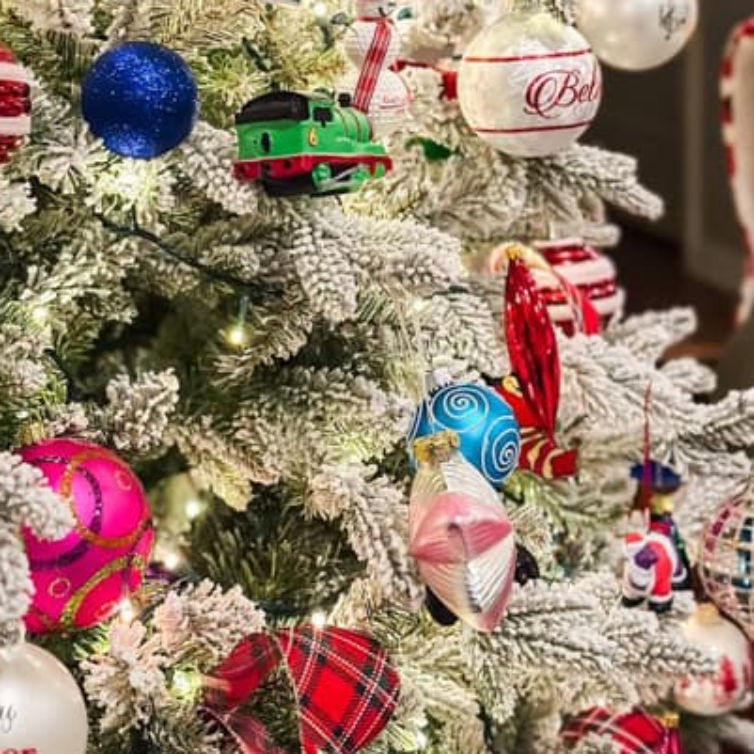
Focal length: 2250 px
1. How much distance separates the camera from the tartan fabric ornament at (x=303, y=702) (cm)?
It's 99.9 cm away.
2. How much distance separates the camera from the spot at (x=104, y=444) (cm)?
It's 100.5 cm away.
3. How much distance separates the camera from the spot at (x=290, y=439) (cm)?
It's 105.1 cm away.
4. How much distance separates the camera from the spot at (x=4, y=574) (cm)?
It's 86.7 cm away.
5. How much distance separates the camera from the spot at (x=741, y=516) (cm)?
It's 114.9 cm away.
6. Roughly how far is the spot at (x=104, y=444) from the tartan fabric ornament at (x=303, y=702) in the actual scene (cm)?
They're about 14.5 cm apart.
